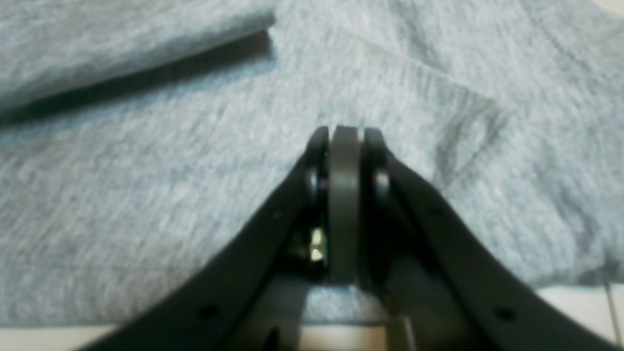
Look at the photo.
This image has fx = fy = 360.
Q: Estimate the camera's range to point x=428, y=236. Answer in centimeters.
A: Somewhere near 7.2 centimeters.
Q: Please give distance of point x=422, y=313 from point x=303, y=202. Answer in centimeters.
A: ~3.7 centimeters
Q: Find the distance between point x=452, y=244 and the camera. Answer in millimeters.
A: Roughly 69 millimeters.
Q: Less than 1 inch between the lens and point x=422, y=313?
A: no
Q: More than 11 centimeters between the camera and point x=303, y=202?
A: no
